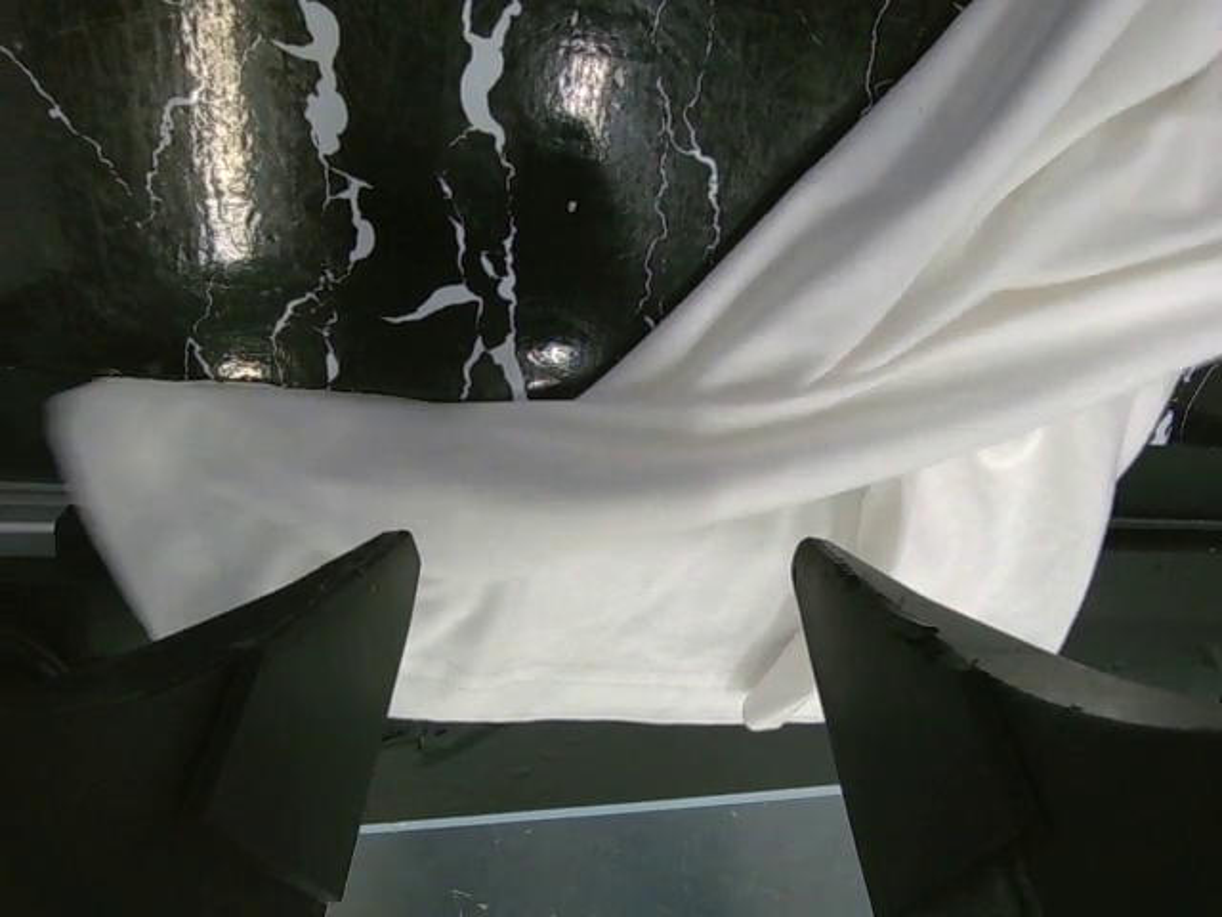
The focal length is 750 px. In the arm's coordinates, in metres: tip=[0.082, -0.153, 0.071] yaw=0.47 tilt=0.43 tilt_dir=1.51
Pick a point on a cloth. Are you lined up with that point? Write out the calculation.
Cloth: pixel (923, 371)
Going straight down, the gripper lands at: (561, 445)
Error right in the picture ≈ 0.099 m
Error up in the picture ≈ 0.015 m
Picture right, in the arm's axes = (cos(yaw), sin(yaw)) = (cos(0.47), sin(0.47)) = (0.892, 0.453)
Picture up, in the arm's axes = (-sin(yaw), cos(yaw)) = (-0.453, 0.892)
Move = error right × picture right + error up × picture up = 0.099 × (0.892, 0.453) + 0.015 × (-0.453, 0.892) = (0.082, 0.058) m
Goal = tip + move = (0.082, -0.153) + (0.082, 0.058) = (0.164, -0.095) m
Distance to move = √(0.082² + 0.058²) = 0.100 m
Lined up (within 0.02 m)? 0.100 ≥ 0.02, so no
